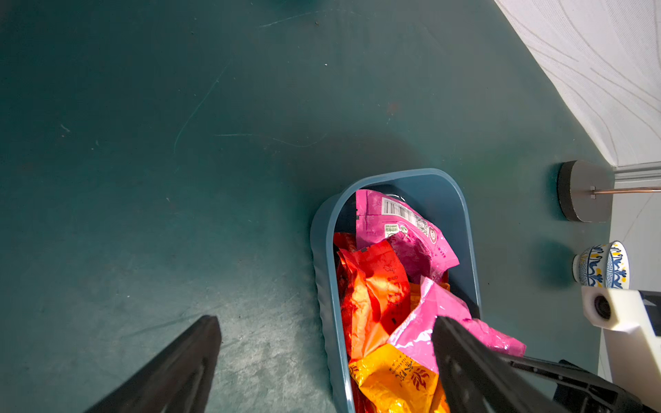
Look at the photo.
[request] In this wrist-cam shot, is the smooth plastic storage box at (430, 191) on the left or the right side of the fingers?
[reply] The smooth plastic storage box? right.
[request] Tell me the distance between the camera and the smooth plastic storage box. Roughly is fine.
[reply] That's 24 cm.
